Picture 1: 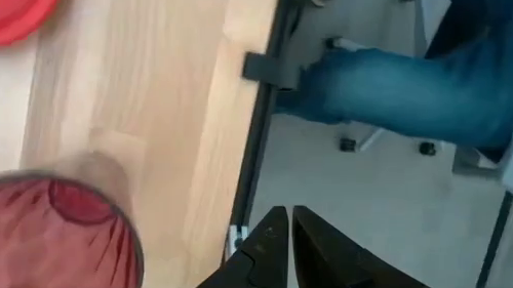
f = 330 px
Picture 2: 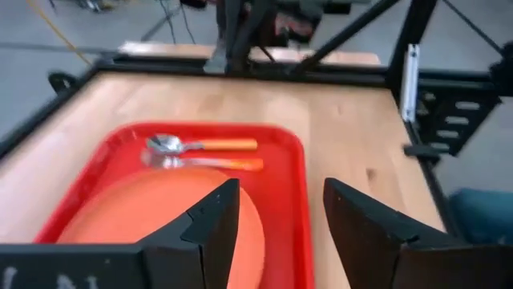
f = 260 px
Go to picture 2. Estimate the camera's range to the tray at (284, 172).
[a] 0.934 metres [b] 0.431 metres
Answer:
b
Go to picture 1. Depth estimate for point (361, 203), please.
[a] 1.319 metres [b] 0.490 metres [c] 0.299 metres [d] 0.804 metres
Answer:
a
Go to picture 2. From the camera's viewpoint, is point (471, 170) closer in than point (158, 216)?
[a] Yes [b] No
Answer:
b
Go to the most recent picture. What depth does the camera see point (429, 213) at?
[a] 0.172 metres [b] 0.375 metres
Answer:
b
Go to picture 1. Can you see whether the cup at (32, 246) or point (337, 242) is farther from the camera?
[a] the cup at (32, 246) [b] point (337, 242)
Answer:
a
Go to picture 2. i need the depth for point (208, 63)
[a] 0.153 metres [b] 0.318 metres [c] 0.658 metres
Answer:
c
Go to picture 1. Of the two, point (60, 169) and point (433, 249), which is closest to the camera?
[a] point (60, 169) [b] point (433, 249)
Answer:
a
